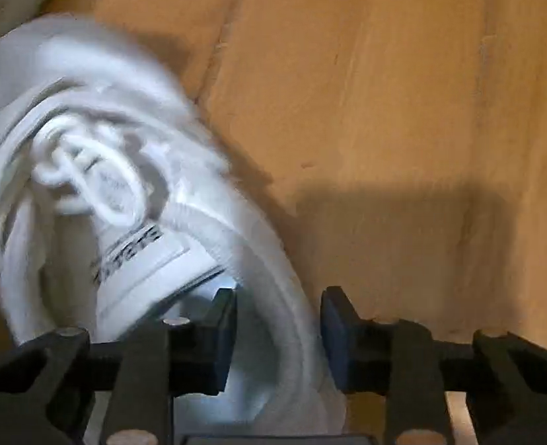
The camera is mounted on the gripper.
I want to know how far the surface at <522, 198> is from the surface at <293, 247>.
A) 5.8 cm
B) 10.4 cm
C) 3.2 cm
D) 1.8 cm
B
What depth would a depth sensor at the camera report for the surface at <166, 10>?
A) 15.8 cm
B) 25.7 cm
B
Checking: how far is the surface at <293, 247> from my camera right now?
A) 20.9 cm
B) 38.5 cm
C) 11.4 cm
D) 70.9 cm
A
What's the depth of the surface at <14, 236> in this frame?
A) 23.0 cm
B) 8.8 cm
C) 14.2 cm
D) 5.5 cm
C
